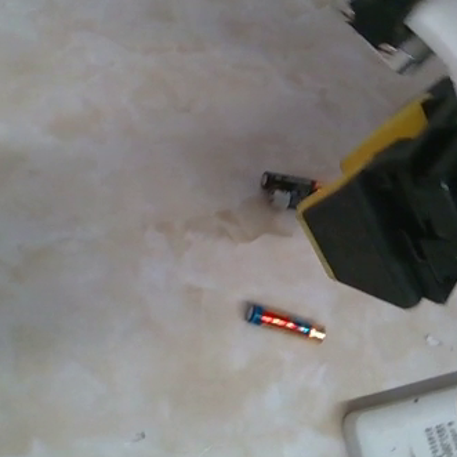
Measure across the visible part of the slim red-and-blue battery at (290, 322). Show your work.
Physical size ~ 4.5 cm
Opposite edges: (246, 311), (325, 331)
Apparent size = sqrt((325 - 246)**2 + (331 - 311)**2) = 81 px
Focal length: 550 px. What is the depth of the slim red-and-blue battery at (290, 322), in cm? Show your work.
Distance = focal length * physical size / apparent size = 550 * 4.5 / 81 = 30.6 cm
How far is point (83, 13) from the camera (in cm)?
32.9
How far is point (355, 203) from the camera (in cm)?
20.0
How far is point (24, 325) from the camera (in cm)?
24.8
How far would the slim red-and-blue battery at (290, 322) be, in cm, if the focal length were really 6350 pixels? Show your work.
Distance = focal length * physical size / apparent size = 6350 * 4.5 / 81 = 352.8 cm
